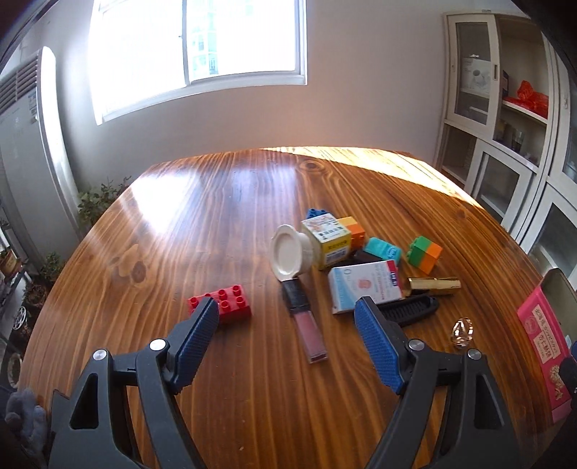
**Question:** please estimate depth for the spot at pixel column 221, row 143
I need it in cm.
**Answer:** 113.6

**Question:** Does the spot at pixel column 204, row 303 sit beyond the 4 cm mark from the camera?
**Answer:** yes

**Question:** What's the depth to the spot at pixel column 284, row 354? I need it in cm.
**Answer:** 19.2

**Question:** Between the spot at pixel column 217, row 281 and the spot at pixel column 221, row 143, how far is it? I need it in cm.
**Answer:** 109.6

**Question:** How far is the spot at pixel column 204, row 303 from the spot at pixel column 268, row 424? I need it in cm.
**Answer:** 12.9

